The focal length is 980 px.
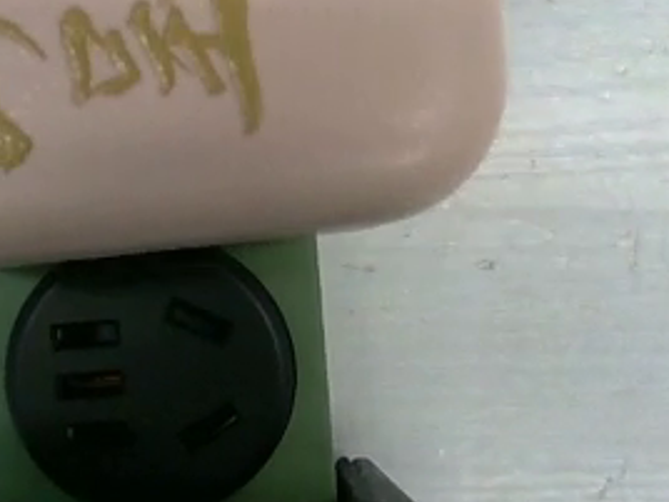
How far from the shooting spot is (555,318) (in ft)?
0.507

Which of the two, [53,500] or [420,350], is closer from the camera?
[53,500]

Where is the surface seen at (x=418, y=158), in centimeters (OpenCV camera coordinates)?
(0.6, -0.7, 7.7)

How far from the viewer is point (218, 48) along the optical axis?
0.244 feet

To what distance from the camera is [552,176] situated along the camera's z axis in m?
0.154

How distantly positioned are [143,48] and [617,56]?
100 mm

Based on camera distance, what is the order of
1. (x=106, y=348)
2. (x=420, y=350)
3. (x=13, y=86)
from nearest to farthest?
(x=13, y=86)
(x=106, y=348)
(x=420, y=350)

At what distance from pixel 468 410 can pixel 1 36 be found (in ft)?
0.334

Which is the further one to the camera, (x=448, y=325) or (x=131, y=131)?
(x=448, y=325)

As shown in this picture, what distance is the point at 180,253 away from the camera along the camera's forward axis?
0.115m

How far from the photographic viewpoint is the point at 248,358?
11.7cm

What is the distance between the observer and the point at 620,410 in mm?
155

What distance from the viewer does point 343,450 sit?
0.499 feet

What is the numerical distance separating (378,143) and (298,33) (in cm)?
1.0

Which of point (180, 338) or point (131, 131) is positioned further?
point (180, 338)

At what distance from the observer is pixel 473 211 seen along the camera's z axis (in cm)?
15.3

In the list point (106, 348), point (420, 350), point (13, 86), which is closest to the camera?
point (13, 86)

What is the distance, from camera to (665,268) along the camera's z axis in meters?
0.156

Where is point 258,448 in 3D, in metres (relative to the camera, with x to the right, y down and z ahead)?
(-0.009, 0.024, 0.117)

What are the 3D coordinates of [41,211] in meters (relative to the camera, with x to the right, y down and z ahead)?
(-0.023, -0.003, 0.074)

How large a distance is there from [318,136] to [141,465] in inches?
2.27
